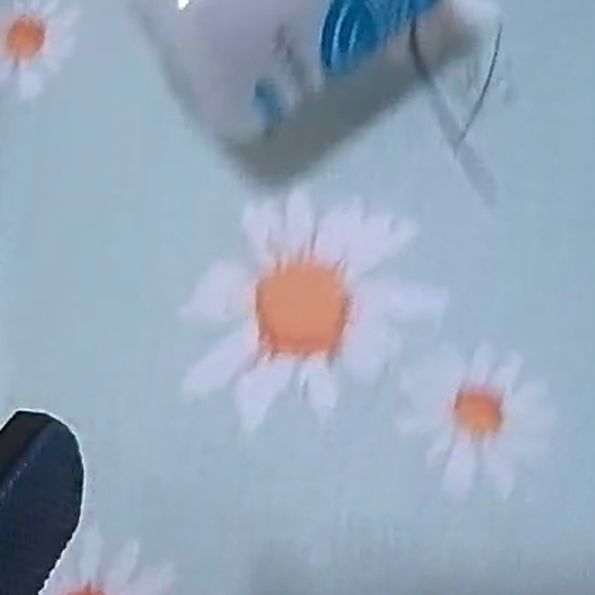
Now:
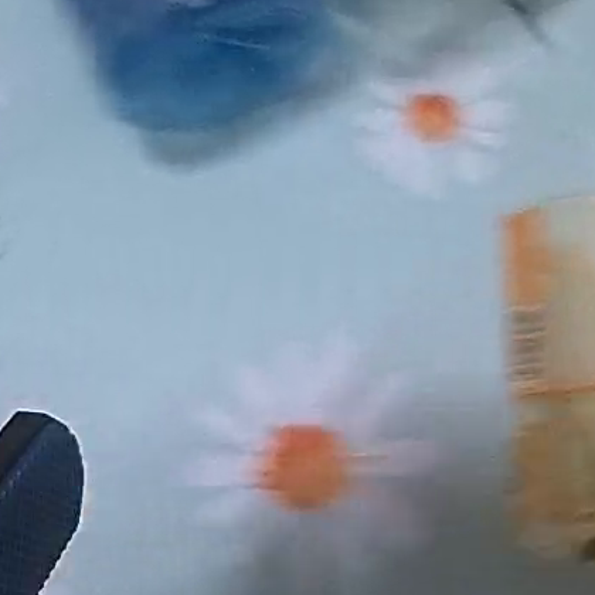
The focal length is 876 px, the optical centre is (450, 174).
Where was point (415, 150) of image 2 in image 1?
out of view
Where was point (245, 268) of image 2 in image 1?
out of view
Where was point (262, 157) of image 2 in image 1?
out of view
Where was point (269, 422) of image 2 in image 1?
out of view
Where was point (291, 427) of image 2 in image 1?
out of view
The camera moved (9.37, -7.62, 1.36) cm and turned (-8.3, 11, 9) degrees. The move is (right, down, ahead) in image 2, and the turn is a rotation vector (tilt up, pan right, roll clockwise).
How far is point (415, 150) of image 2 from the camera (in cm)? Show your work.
In image 1: out of view, so can't triangulate
Depth ≈ 24.2 cm
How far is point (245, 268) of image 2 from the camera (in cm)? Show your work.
In image 1: out of view, so can't triangulate
Depth ≈ 22.8 cm
